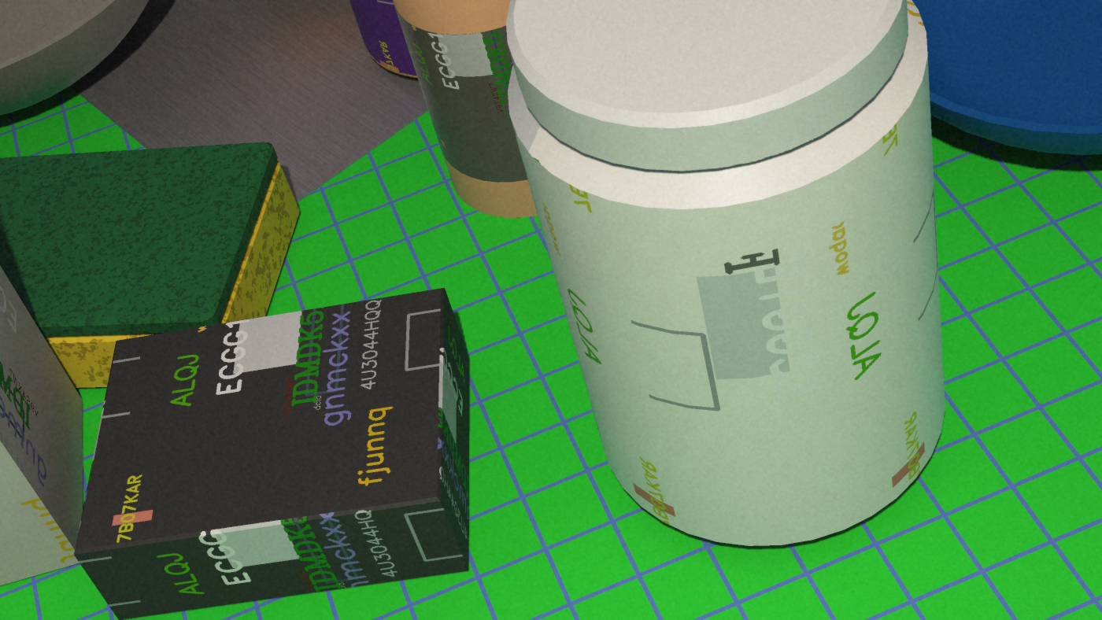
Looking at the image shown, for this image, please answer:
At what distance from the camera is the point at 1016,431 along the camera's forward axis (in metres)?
0.433

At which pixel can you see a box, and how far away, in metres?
(281, 457), 0.434 metres

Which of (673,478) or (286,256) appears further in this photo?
(286,256)

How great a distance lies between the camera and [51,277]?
0.501m

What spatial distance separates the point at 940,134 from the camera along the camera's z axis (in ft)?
1.679

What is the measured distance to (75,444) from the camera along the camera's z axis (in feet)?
1.598

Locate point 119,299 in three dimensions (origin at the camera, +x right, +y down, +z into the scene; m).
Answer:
(-0.123, -0.003, 0.489)

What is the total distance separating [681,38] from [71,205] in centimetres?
25.0

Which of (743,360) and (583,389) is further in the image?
(583,389)

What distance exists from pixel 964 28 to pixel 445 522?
9.35 inches

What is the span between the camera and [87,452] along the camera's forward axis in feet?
1.614

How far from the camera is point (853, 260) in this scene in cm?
35.6

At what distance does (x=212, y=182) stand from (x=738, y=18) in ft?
0.733

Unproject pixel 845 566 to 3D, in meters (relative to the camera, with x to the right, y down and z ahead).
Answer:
(0.071, 0.062, 0.416)

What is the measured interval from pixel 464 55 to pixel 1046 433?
0.186 m

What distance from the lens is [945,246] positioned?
0.481 metres

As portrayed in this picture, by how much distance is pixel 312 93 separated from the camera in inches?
23.03
